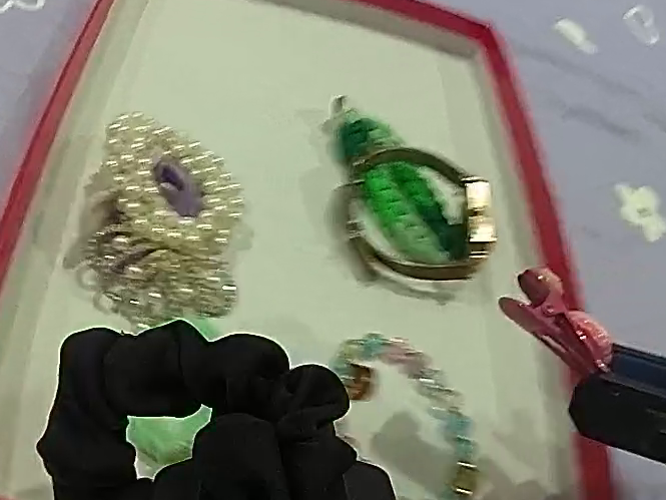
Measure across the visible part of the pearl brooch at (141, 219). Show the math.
Real size ~ 5.4 cm
Edges: (88, 209), (236, 238)
Apparent size = sqrt((236 - 88)**2 + (238 - 209)**2) = 151 px
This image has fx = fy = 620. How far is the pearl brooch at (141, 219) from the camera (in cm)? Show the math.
Depth = focal length * real size / apparent size = 620 * 5.4 / 151 = 22.2 cm
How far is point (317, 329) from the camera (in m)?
0.221
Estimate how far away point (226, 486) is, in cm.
8.2
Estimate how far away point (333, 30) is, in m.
0.324
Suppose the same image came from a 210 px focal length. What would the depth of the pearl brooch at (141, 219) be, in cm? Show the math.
Depth = focal length * real size / apparent size = 210 * 5.4 / 151 = 7.5 cm
